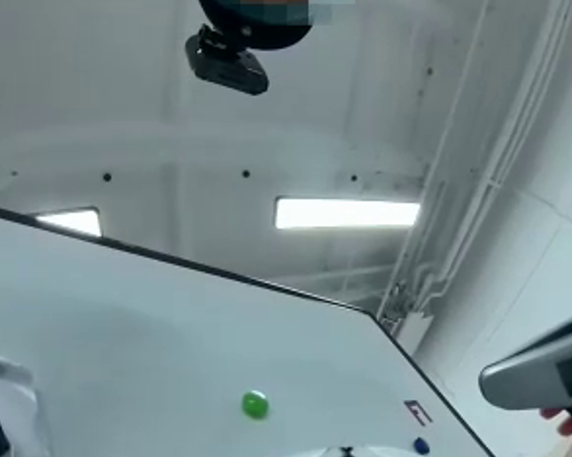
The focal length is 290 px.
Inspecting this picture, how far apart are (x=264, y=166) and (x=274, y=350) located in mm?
2321

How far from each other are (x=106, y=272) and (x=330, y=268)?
296.1 centimetres

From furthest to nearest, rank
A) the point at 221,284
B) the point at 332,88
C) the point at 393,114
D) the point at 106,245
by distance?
the point at 393,114, the point at 332,88, the point at 221,284, the point at 106,245

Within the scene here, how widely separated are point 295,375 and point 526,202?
3.135 meters

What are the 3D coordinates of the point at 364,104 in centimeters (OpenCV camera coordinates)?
(68.6, -117.1, 266.8)

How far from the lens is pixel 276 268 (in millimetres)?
3034

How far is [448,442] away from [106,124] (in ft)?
8.348

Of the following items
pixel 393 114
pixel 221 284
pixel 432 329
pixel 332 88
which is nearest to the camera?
pixel 221 284

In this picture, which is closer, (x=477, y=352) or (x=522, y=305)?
(x=522, y=305)

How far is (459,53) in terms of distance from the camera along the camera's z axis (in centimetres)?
272.5

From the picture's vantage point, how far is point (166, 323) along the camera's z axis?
1.117ft

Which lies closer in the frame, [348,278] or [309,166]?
[309,166]

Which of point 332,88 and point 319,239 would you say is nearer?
point 332,88

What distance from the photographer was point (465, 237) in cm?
273.7

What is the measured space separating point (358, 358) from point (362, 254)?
2856mm

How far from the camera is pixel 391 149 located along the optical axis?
115.78 inches

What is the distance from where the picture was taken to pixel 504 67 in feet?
7.803

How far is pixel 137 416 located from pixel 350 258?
3.146 meters

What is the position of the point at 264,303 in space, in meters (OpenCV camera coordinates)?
(-0.040, 0.131, 0.509)

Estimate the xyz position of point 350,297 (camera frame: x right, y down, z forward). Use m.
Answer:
(0.758, 0.813, 3.363)

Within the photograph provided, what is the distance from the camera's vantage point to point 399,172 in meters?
3.069

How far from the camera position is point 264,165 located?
259.5 centimetres

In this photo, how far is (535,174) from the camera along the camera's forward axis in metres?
2.312
